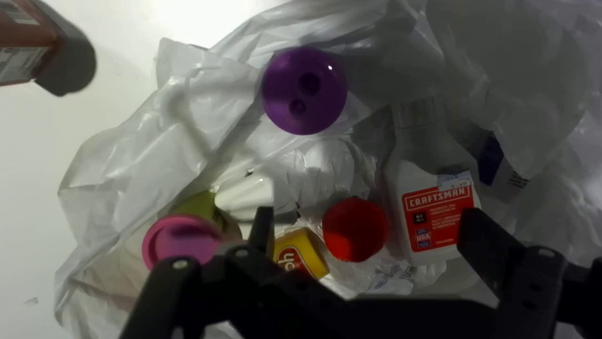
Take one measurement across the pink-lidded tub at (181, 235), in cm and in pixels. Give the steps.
Real size ≈ 4.7 cm
Opposite edges: (142, 245), (221, 234)
Size in pixels = √((221 − 142)² + (245 − 234)²) = 80 px
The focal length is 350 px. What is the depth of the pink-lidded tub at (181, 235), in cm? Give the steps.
Depth = focal length × real size ÷ size in pixels = 350 × 4.7 ÷ 80 = 20.6 cm
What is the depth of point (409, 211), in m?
0.23
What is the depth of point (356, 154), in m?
0.24
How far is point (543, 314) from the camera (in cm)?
8.1
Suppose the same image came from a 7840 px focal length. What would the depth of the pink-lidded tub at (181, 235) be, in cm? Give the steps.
Depth = focal length × real size ÷ size in pixels = 7840 × 4.7 ÷ 80 = 460.6 cm
